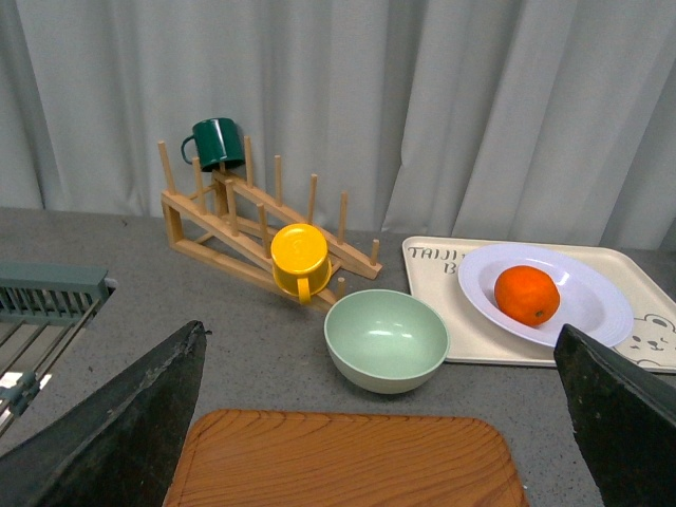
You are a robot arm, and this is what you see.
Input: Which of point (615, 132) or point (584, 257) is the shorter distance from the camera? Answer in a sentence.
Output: Of point (615, 132) and point (584, 257), the camera is closer to point (615, 132).
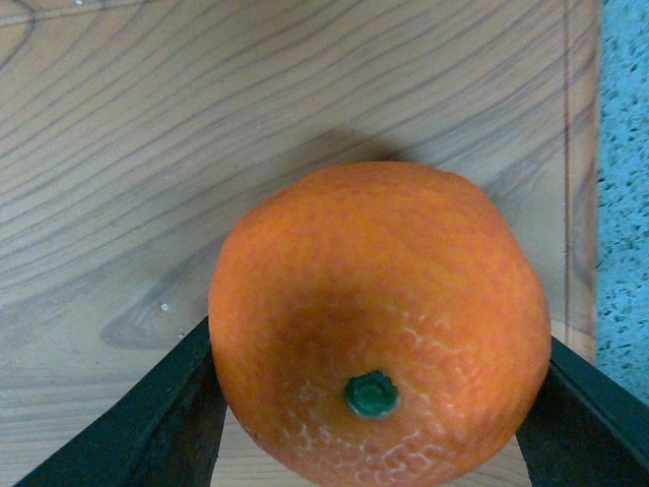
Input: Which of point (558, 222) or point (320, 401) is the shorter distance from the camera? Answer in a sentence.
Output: Of point (558, 222) and point (320, 401), the camera is closer to point (320, 401).
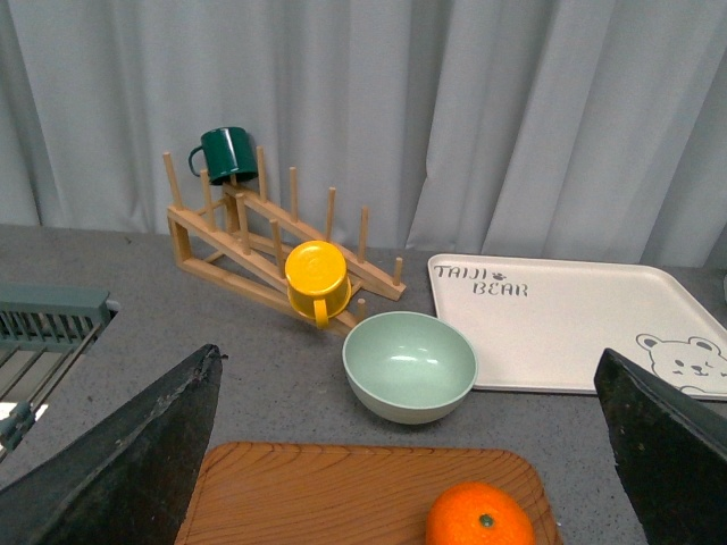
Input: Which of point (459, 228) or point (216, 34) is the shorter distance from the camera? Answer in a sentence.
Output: Of point (459, 228) and point (216, 34), the camera is closer to point (216, 34).
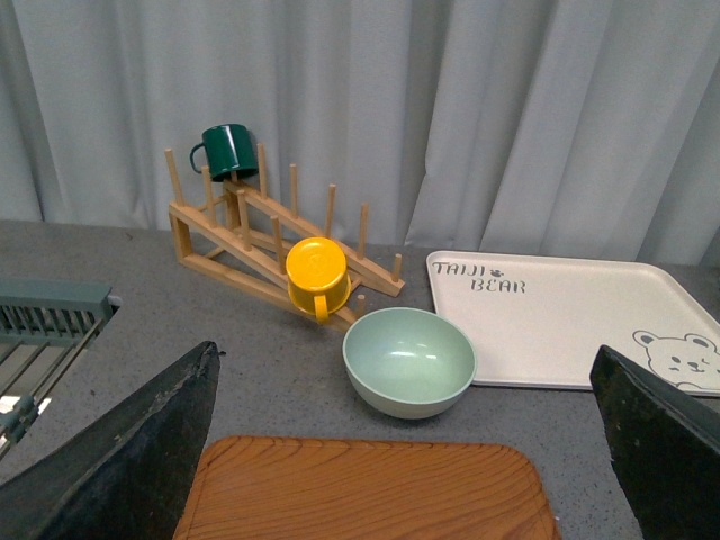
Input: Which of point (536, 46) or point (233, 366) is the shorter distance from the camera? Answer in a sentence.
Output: Of point (536, 46) and point (233, 366), the camera is closer to point (233, 366).
